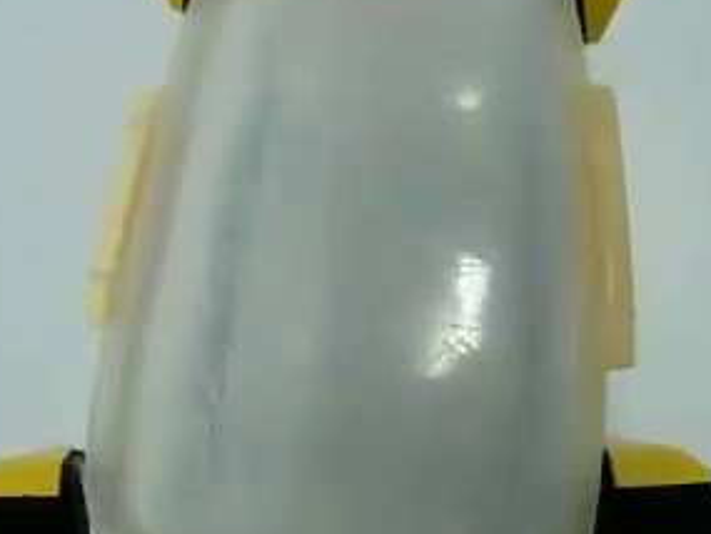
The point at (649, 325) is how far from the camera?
0.157m
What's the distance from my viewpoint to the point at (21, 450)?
0.178m
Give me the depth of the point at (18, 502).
0.075m
